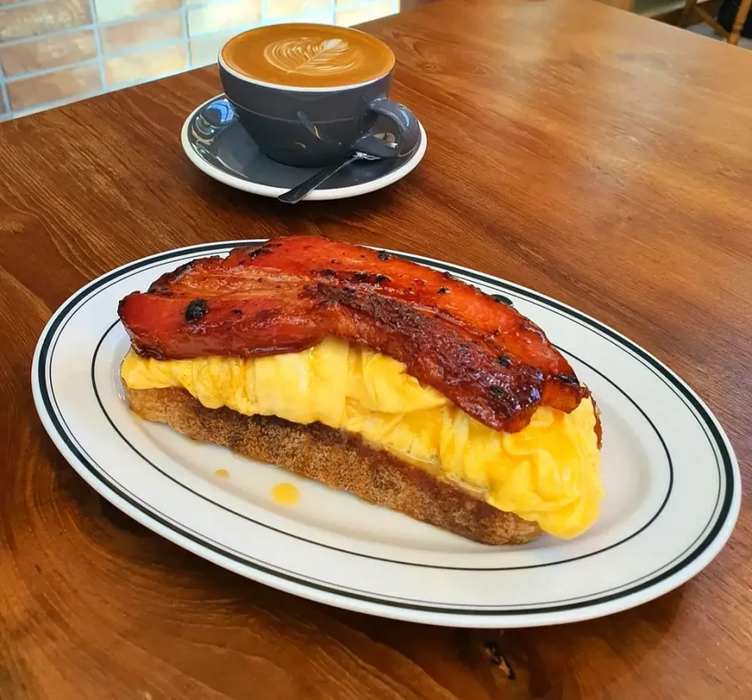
| which farther the slice of toast at (335, 465) or the gray ceramic cup at (316, 117) | the gray ceramic cup |
| the coffee cup at (312, 92) ↔ the white oval plate at (383, 542) distance | 28.3 cm |
| lens-to-scrambled egg at (406, 423) distance | 48.4 cm |
| the coffee cup at (312, 92) depth | 64.5 cm |
